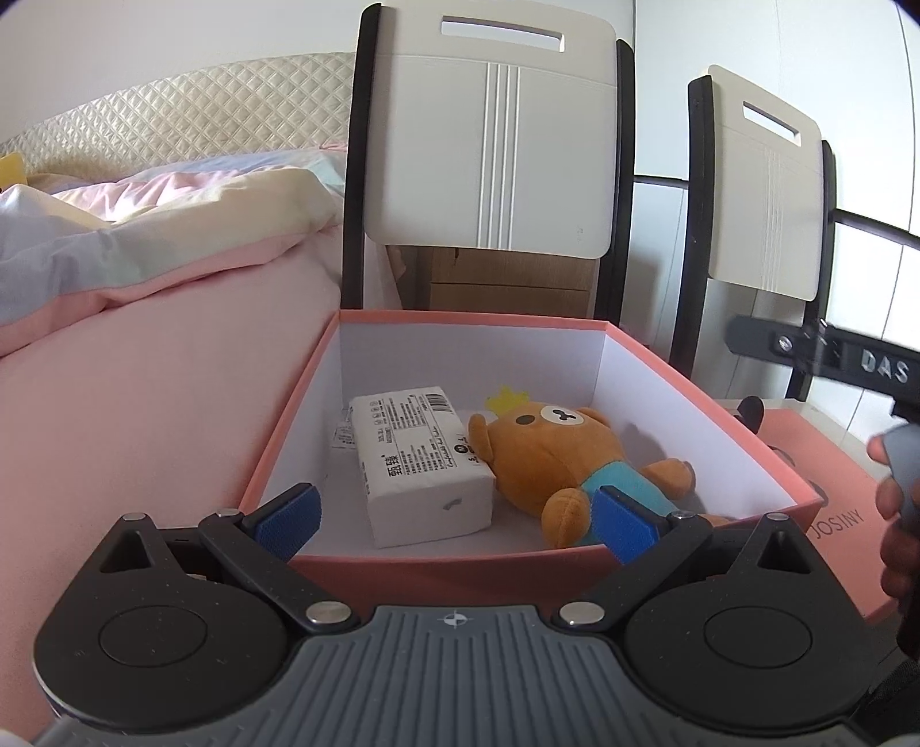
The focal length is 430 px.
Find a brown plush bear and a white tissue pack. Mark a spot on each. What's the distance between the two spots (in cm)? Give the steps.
Brown plush bear: at (567, 454), depth ≈ 27.7 cm
White tissue pack: at (423, 463), depth ≈ 28.2 cm
Gap across the image ≈ 9.5 cm
Depth gap = 28.2 − 27.7 = 0.5 cm
Distance = √(gap across the image² + depth gap²) = √(9.5² + 0.5²) = 9.5 cm
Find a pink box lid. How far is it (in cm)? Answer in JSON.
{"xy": [817, 477], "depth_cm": 32.2}
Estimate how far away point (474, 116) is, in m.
0.400
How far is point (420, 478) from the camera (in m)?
0.269
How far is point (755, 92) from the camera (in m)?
0.408
